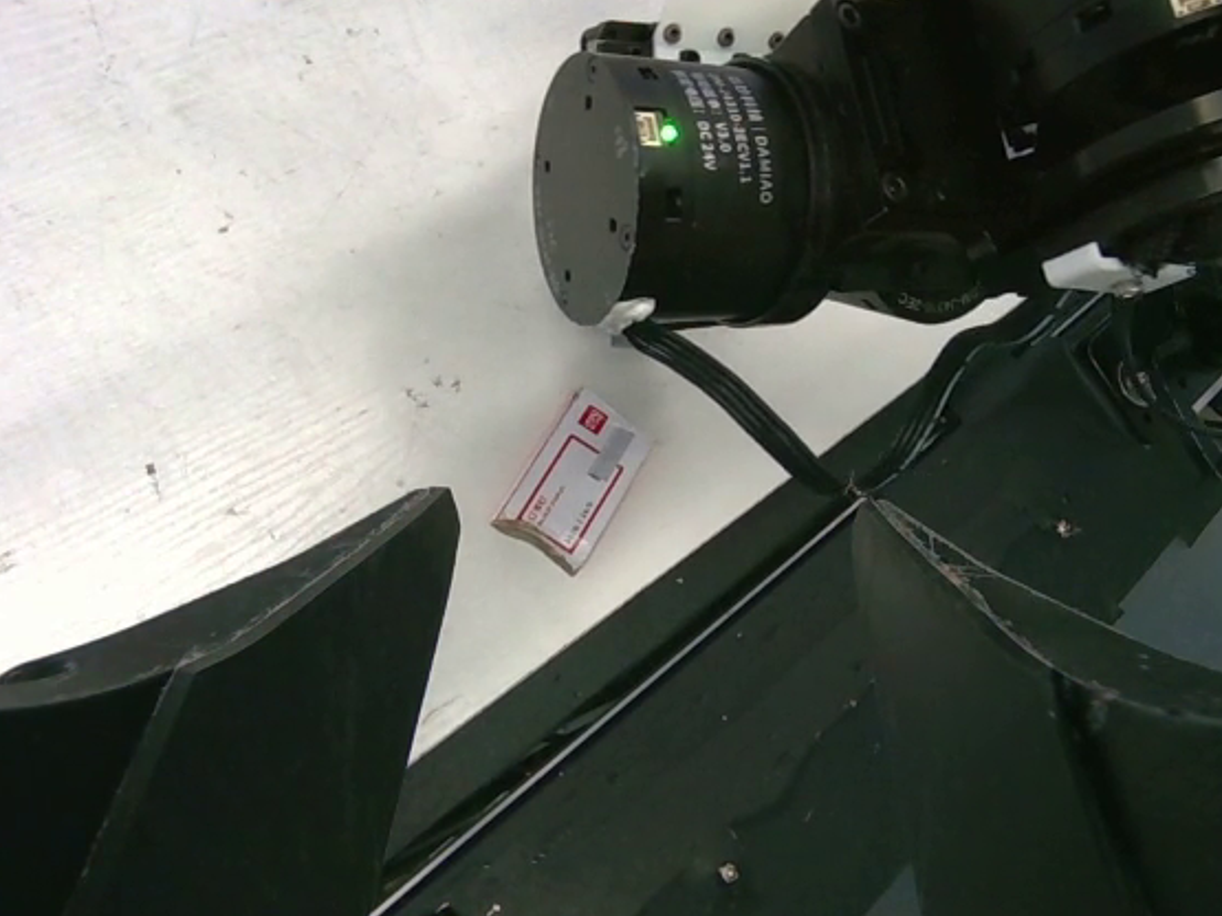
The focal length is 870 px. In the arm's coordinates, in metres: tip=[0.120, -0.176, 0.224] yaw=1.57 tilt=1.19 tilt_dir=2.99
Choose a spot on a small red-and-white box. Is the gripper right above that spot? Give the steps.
Small red-and-white box: at (560, 507)
Where the gripper would land: (476, 597)
Gap right in the picture: about 0.029 m
Gap up in the picture: about 0.036 m
Picture right, in the arm's axes = (cos(yaw), sin(yaw)) = (cos(1.57), sin(1.57)) = (0.001, 1.000)
Picture up, in the arm's axes = (-sin(yaw), cos(yaw)) = (-1.000, 0.001)
Move = gap right * picture right + gap up * picture up = 0.029 * (0.001, 1.000) + 0.036 * (-1.000, 0.001) = (-0.036, 0.029) m
Target = tip + move = (0.120, -0.176) + (-0.036, 0.029) = (0.084, -0.147) m
Length of the move = sqrt((-0.036)^2 + 0.029^2) = 0.046 m
Lined up (within 0.02 m)? 0.046 >= 0.02, so no
